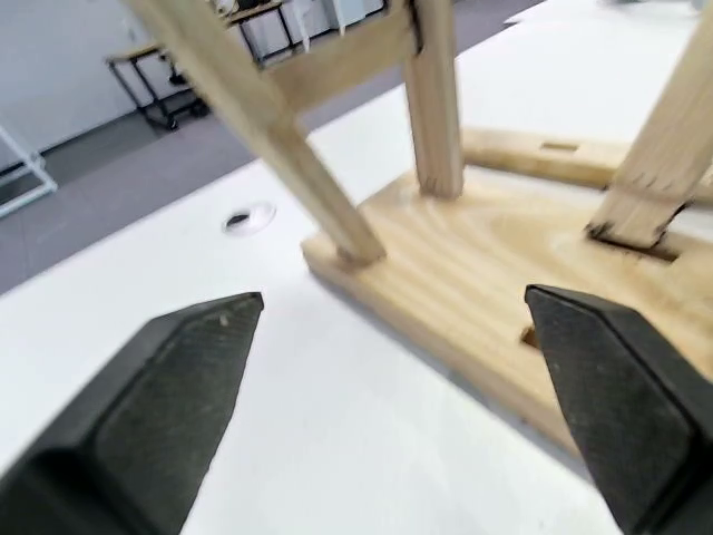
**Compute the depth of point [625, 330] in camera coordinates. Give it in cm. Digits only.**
6.3

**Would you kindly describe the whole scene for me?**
A light wooden structure, with upright and slanted pieces fitted to a flat base, sits on a white tabletop. Two dark gripper fingers reach in from the bottom of the view. Behind the table there is a grey floor, with a desk on a black frame and some white frames near a pale wall.

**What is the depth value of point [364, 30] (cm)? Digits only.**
18.8

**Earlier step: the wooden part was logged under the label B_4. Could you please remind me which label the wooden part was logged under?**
The wooden part was logged under the label B_4.

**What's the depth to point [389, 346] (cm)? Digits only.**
21.2

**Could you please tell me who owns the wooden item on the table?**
Sorry, the photo can't tell me that.

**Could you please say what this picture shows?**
It shows a light wooden structure on a white table, seen between two dark gripper fingers.

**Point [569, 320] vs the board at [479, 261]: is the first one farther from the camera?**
No.

